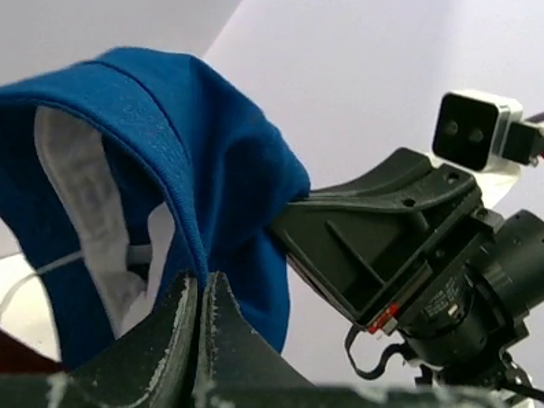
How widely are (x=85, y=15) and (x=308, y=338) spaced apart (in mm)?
694

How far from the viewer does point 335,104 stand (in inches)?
38.19

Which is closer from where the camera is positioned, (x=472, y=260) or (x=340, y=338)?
(x=472, y=260)

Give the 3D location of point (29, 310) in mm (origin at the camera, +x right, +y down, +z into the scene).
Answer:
(-403, 176, 858)

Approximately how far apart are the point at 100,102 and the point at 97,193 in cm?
5.1

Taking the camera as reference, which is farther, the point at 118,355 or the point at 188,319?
the point at 188,319

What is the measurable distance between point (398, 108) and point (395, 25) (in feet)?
0.454

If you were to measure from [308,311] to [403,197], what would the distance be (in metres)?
0.774

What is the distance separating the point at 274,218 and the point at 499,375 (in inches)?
8.98

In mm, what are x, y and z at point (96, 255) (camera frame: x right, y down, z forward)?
(-64, 19, 192)

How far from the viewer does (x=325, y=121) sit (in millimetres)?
978

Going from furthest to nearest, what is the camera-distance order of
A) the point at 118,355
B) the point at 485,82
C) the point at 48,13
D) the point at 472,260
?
the point at 485,82 > the point at 48,13 > the point at 472,260 > the point at 118,355

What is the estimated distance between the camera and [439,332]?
350mm

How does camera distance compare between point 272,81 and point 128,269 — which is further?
point 272,81

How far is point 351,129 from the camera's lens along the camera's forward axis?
968 mm

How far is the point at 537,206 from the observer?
0.879 m

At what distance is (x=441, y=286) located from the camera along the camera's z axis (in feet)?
0.978

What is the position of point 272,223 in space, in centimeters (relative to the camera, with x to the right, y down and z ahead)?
(0.0, 0.9, 25.1)

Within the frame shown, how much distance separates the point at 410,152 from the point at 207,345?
10.26 inches

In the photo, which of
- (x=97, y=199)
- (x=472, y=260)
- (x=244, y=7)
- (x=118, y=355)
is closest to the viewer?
(x=118, y=355)

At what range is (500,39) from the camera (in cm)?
88.6

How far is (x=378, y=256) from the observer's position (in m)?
0.284

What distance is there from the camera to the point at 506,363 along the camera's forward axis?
0.385m
